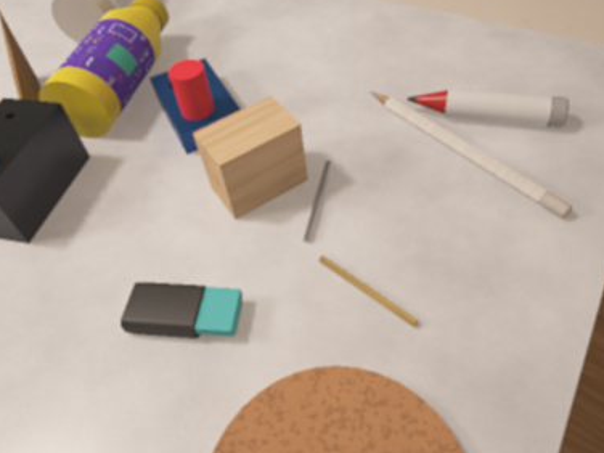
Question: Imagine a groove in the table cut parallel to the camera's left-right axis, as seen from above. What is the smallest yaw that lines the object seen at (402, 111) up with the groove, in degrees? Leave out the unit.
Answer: 51

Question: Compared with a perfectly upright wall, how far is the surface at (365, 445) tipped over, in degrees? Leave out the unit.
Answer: 90

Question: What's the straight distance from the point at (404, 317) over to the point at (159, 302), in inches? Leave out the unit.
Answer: 4.5

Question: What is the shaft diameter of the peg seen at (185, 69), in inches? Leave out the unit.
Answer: 0.8

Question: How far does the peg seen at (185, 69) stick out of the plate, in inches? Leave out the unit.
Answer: 1.2

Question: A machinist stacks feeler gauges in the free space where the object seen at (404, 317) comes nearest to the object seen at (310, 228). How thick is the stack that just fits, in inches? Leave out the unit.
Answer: 0.5

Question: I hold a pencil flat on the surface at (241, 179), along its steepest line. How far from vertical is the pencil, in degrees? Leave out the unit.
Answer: 0

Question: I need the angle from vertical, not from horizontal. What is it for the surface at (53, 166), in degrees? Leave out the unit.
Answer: 0

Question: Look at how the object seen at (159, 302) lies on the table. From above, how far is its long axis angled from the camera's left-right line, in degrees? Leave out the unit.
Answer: 7

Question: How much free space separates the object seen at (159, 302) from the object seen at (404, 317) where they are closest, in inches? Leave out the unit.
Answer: 1.7

